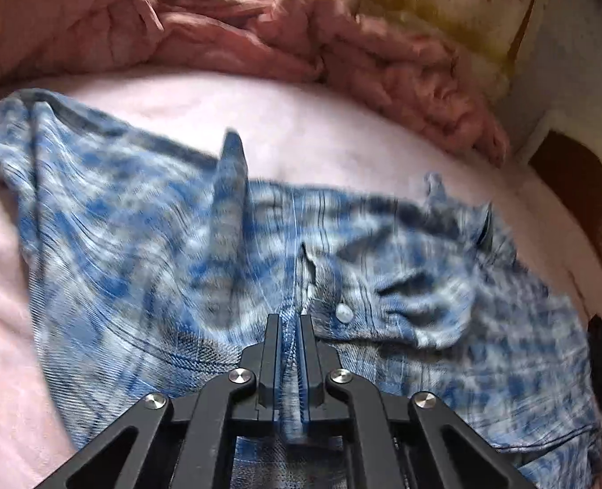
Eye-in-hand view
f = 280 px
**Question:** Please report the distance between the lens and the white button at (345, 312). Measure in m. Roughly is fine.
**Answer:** It's roughly 0.15 metres from the lens.

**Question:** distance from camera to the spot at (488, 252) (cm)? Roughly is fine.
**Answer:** Maybe 32 centimetres.

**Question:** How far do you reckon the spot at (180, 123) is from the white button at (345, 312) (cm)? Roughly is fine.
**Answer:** Straight line: 26 centimetres.

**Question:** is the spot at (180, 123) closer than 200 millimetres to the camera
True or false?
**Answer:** False.

